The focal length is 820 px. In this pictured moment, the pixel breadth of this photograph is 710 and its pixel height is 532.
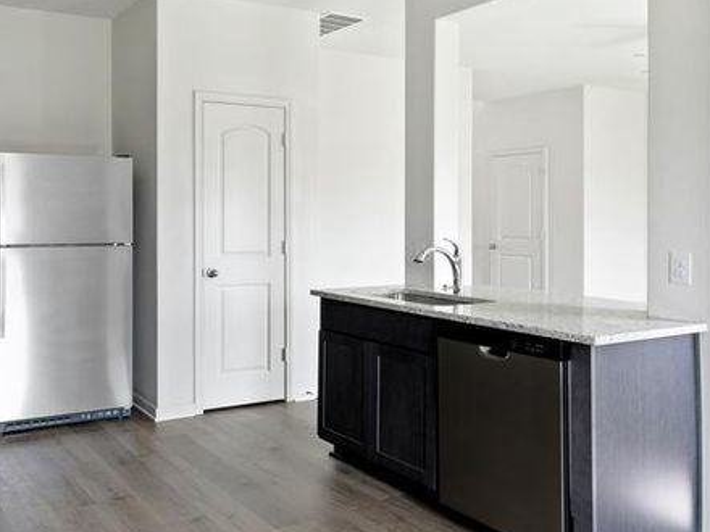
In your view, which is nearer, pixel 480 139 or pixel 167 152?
pixel 167 152

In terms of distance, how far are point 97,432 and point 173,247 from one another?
1.16 meters

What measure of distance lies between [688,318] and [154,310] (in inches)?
126

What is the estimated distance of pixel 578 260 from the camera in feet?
27.0

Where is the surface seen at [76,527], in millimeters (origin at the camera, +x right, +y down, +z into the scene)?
(-1113, 1045, 3366)

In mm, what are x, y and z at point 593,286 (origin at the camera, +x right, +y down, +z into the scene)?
(2426, 199, 8291)

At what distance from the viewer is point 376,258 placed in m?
6.67

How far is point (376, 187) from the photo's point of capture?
6648 millimetres

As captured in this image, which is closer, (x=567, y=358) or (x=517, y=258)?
(x=567, y=358)

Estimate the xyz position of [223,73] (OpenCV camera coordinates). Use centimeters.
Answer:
(-83, -123, 515)

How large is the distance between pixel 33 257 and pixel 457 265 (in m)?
2.46

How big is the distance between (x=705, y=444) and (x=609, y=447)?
0.47 meters

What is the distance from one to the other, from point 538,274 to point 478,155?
1619mm

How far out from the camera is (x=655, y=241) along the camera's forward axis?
3.09 meters

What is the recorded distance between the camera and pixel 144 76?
16.8ft

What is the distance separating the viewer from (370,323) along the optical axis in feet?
12.5

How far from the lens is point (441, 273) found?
4.35 m

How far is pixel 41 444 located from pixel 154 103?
2051 mm

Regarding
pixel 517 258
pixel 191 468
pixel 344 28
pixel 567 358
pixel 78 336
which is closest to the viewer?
pixel 567 358

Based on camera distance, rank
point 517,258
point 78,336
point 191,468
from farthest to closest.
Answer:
point 517,258, point 78,336, point 191,468

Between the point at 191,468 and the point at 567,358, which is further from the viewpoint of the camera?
the point at 191,468

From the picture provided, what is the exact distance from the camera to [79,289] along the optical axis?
4.89 m

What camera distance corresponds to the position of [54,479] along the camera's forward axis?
3.94 meters
